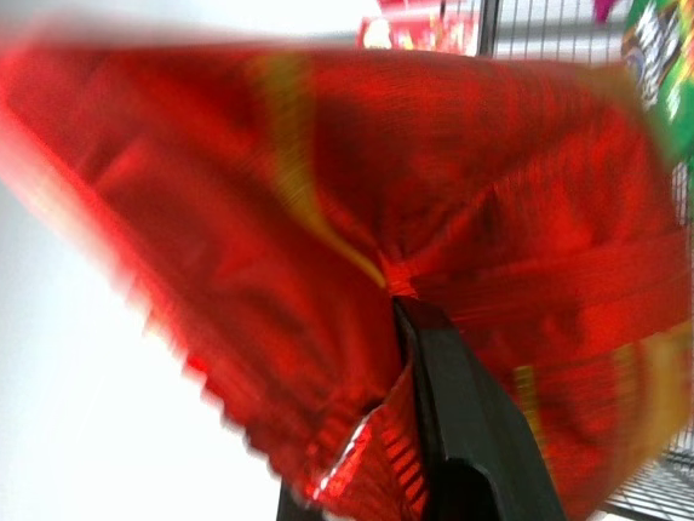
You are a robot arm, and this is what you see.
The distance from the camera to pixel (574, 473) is 104 millimeters.
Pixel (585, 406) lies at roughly 106 millimeters from the camera.
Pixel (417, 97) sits 93 millimeters from the camera.
